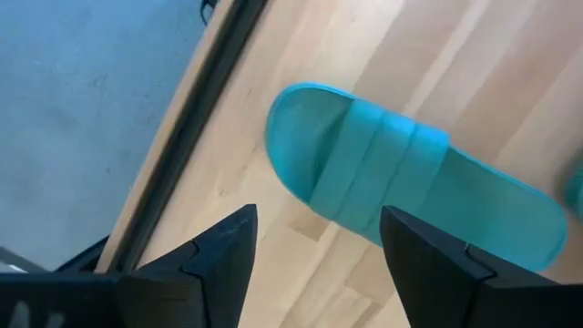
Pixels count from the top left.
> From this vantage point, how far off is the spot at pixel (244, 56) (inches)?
10.2 in
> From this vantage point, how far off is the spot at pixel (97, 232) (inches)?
48.5 in
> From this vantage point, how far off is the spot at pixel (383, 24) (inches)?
9.7 in
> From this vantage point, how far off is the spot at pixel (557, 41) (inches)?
9.4 in
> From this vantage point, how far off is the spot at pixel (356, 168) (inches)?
8.9 in
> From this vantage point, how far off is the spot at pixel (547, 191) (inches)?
10.4 in
